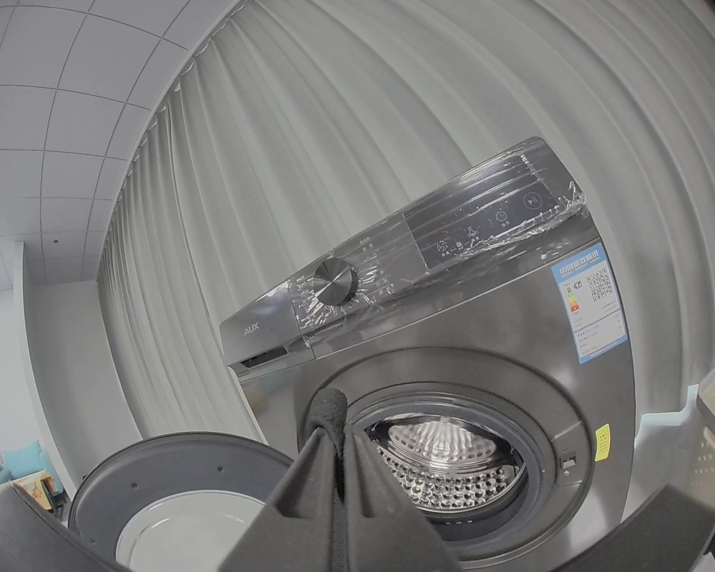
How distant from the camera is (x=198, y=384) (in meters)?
1.20

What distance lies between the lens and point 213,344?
1.08 meters

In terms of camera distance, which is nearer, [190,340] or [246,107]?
[246,107]

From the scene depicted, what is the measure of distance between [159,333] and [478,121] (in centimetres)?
216.1

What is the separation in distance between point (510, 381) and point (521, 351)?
39 millimetres

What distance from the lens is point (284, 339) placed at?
1.121 feet

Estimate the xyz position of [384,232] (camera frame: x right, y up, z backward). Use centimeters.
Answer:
(3.3, 6.4, -28.6)

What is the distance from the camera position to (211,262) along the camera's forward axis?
1.04 meters

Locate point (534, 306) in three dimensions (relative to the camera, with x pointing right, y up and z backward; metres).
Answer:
(0.187, -0.019, -0.221)

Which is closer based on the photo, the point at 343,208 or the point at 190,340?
the point at 343,208

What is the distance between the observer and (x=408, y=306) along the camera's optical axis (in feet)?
0.90

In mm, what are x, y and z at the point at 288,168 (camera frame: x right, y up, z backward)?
(-277, 488, -905)

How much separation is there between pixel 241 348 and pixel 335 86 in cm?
94.7

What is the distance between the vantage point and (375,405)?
30.5cm

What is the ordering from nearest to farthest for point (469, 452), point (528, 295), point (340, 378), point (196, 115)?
1. point (528, 295)
2. point (340, 378)
3. point (469, 452)
4. point (196, 115)

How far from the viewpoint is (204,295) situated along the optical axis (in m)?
1.08

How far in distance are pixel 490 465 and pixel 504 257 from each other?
0.55 meters

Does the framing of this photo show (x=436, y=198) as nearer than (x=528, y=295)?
No

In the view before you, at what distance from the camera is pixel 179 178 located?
3.793 feet

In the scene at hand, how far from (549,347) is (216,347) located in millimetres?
1292

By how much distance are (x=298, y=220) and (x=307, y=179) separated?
0.18 metres

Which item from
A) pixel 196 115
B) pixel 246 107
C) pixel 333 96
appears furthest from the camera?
pixel 196 115

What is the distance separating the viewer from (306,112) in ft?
2.74
